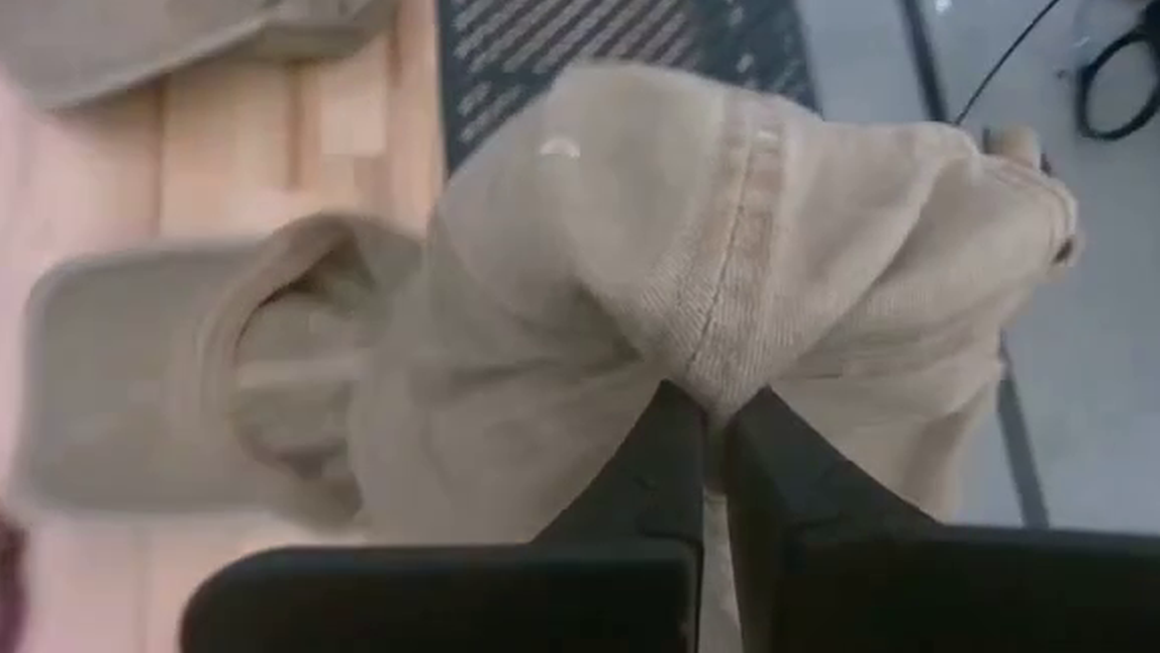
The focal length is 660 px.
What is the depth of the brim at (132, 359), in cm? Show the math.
Physical size ≈ 13.7 cm
Endpoints: (132, 251), (132, 512)
Size in the image = 512 - 251 = 261 px
Depth = focal length * physical size / size in the image = 660 * 13.7 / 261 = 34.6 cm
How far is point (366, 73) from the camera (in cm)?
46.4
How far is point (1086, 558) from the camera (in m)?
0.035
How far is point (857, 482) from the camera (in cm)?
7.1
